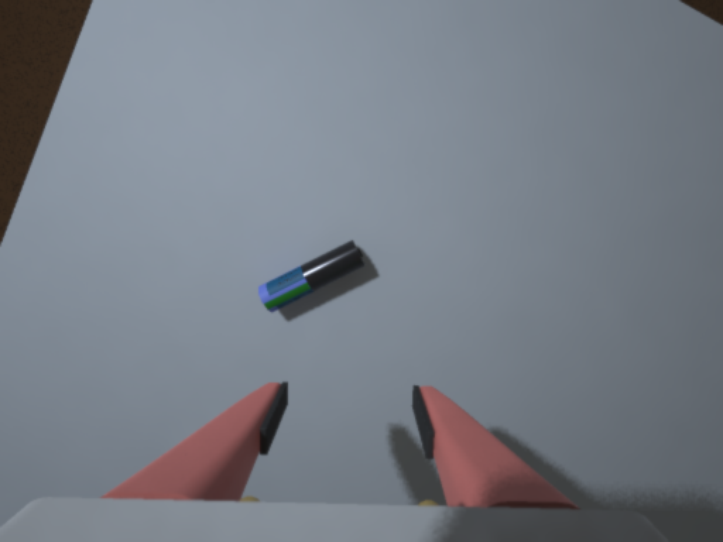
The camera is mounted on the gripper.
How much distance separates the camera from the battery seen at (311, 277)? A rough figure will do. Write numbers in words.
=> eight inches
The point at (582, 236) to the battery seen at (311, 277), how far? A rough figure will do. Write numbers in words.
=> seven inches
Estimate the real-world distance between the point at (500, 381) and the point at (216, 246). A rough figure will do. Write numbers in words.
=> eight inches
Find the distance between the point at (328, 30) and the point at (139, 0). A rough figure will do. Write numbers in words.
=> four inches
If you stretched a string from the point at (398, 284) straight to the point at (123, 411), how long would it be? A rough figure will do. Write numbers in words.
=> eight inches
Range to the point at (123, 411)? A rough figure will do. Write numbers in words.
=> nine inches
